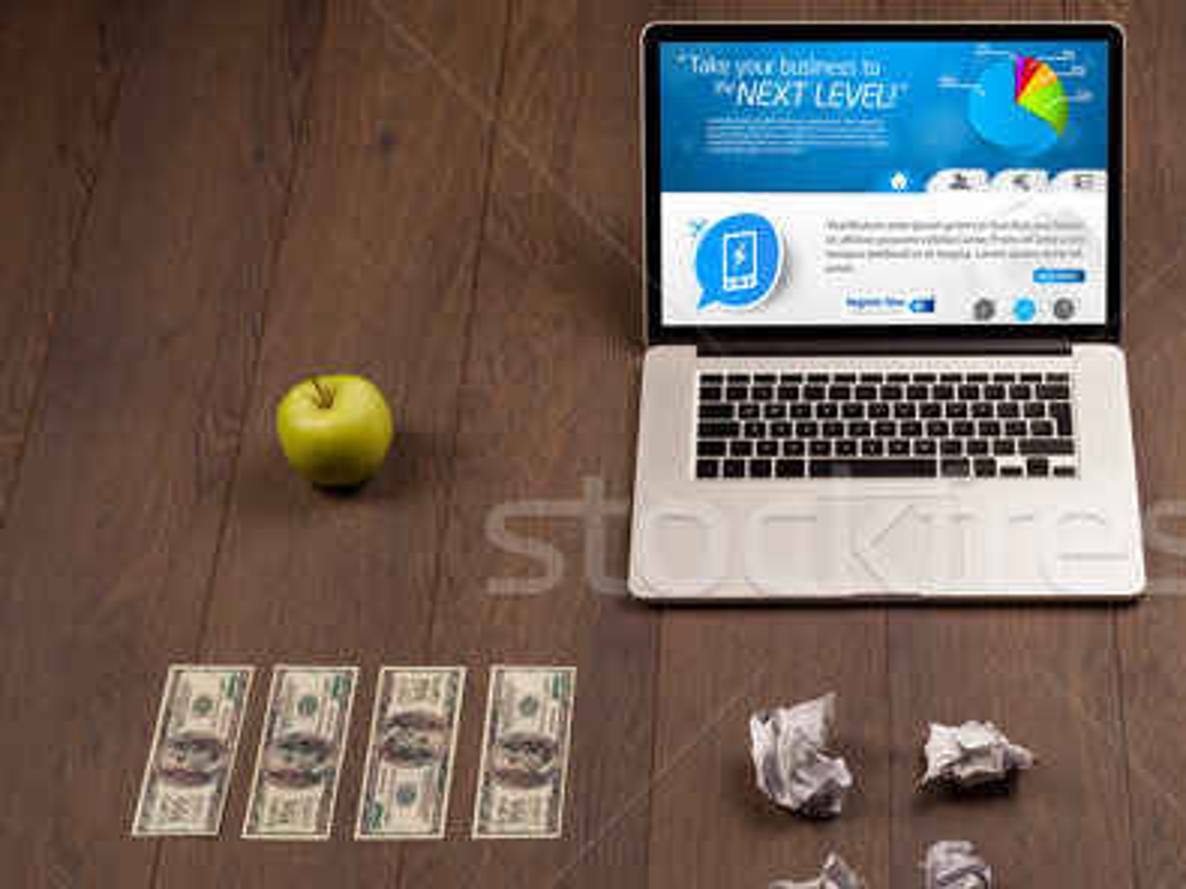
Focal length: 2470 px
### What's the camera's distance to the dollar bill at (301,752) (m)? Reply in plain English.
It's roughly 1.68 metres from the lens.

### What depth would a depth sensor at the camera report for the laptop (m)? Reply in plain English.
Approximately 1.84 metres.

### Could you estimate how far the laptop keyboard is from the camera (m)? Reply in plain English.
About 1.81 metres.

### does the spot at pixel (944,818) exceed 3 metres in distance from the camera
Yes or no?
No

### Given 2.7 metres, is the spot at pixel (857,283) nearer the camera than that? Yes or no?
Yes

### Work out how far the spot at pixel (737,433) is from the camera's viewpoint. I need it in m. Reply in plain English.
Its depth is about 1.81 metres.

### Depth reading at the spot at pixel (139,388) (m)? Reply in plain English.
Estimated at 1.85 metres.

